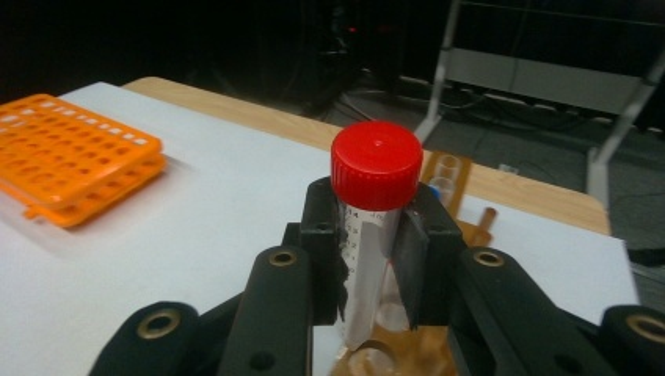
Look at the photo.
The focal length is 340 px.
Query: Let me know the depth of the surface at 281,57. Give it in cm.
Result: About 155.0 centimetres.
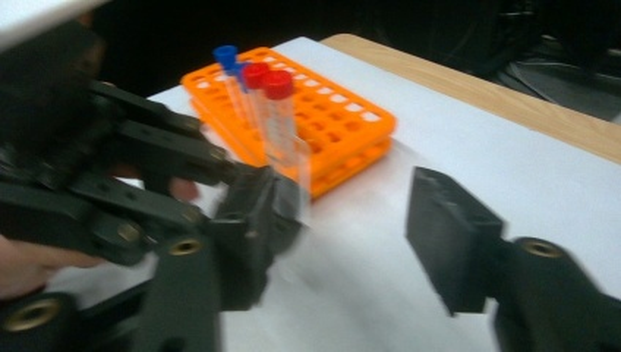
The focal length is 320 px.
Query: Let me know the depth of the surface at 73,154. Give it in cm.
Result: About 12.5 centimetres.
